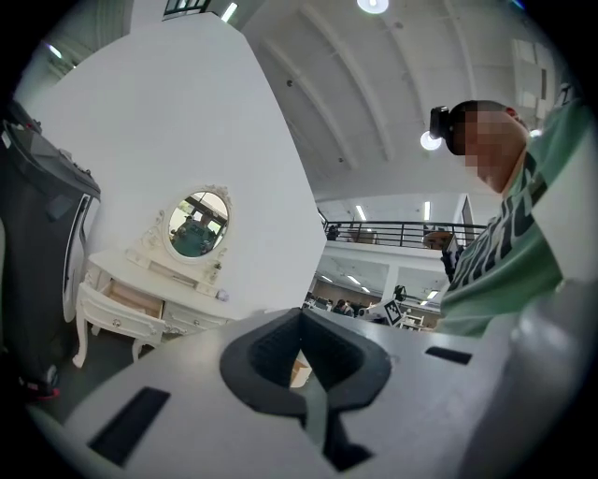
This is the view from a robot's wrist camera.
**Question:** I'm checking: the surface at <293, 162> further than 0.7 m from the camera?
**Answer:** yep

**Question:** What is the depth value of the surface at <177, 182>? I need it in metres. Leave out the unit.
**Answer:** 0.865

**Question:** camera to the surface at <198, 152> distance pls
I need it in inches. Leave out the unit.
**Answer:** 37.0

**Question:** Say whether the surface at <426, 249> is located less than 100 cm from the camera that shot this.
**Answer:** nope

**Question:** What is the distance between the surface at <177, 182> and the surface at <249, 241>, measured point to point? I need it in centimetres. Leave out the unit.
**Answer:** 81.3

